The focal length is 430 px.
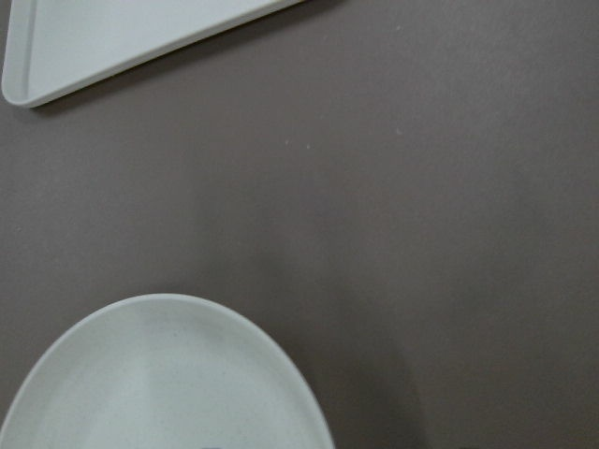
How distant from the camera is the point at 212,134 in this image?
0.281 metres

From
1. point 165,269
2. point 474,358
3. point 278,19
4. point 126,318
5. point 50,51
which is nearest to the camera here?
point 474,358

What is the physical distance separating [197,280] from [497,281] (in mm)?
161

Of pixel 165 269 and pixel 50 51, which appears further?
pixel 50 51

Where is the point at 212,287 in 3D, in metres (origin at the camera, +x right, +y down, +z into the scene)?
(-0.051, 0.037, 0.249)

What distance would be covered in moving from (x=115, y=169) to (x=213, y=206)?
0.285 ft

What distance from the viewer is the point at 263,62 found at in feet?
0.931

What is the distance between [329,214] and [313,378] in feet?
0.281

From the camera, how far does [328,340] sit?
0.219m

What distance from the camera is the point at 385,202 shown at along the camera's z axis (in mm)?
230

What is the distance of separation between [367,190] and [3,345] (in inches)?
10.31

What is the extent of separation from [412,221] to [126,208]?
184 mm

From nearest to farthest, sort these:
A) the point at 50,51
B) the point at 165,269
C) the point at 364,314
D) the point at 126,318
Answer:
the point at 364,314, the point at 126,318, the point at 165,269, the point at 50,51

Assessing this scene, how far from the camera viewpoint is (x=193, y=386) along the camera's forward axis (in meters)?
0.232

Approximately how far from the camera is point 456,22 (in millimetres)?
247

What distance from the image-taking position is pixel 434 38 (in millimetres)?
248

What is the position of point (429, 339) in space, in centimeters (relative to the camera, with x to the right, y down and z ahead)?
(6.1, 5.5, 20.4)

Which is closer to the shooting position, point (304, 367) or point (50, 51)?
point (304, 367)

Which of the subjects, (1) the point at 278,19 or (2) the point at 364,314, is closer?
(2) the point at 364,314

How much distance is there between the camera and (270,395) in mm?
213

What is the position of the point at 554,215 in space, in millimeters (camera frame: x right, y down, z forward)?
(118, -3, 201)

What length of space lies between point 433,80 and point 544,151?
0.070 metres

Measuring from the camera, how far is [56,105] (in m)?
0.341
